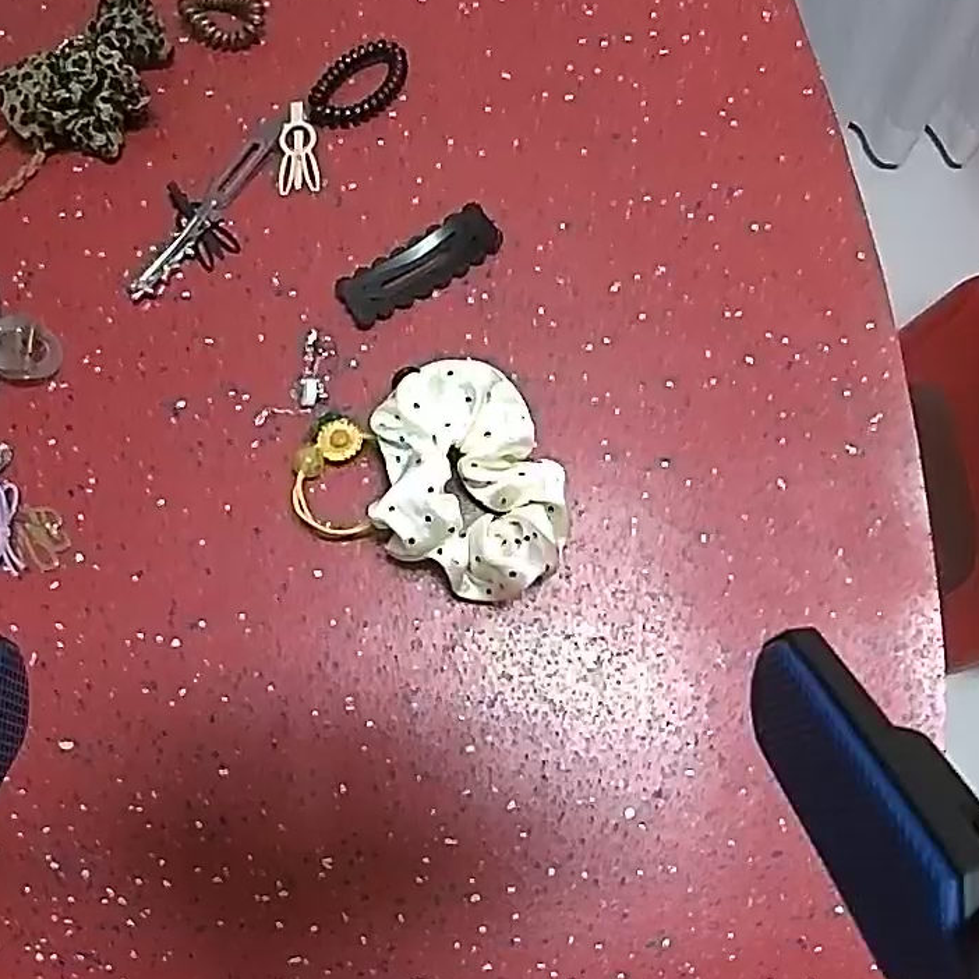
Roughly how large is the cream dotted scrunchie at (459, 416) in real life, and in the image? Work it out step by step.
True span ≈ 9.7 cm
Opposite edges: (401, 379), (520, 594)
Apparent span = √((520 − 401)² + (594 − 379)²) = 246 px
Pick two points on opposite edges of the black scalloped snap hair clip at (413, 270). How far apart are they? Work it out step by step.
True span ≈ 8.0 cm
Opposite edges: (346, 310), (494, 223)
Apparent span = √((494 − 346)² + (310 − 223)²) = 172 px
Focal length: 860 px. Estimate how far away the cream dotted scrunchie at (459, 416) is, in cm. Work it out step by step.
Depth = focal length × true span ÷ apparent span = 860 × 9.7 ÷ 246 = 33.9 cm
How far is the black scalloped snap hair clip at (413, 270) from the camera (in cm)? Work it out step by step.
Depth = focal length × true span ÷ apparent span = 860 × 8.0 ÷ 172 = 40.0 cm
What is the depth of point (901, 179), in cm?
107.7
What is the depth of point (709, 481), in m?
0.36
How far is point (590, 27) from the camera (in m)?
0.46
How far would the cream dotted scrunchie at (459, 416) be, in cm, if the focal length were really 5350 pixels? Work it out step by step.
Depth = focal length × true span ÷ apparent span = 5350 × 9.7 ÷ 246 = 211.0 cm
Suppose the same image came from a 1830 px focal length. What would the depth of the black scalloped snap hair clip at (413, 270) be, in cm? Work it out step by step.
Depth = focal length × true span ÷ apparent span = 1830 × 8.0 ÷ 172 = 85.1 cm
